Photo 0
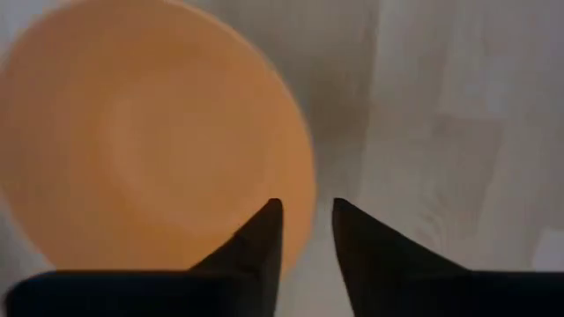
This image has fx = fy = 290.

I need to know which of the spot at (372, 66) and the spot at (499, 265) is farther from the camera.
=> spot at (499, 265)
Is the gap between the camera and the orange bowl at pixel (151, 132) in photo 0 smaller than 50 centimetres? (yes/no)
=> Yes.
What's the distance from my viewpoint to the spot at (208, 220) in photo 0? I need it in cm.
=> 20.9
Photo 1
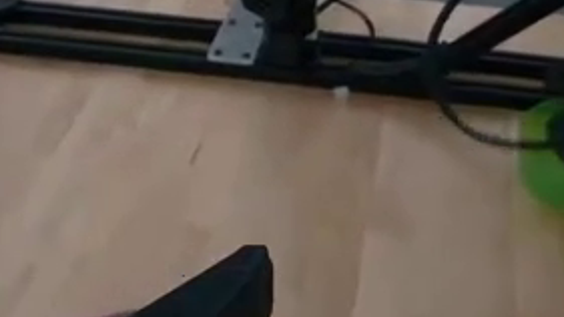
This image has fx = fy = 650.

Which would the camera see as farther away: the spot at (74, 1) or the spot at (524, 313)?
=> spot at (74, 1)
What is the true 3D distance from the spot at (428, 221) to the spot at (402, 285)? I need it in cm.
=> 7.1
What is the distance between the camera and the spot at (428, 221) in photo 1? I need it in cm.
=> 56.0
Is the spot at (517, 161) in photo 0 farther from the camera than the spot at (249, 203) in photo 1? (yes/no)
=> No.
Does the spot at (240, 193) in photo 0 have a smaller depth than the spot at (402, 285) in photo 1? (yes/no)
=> Yes.
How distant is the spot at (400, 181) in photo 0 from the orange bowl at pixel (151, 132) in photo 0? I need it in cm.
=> 17.2
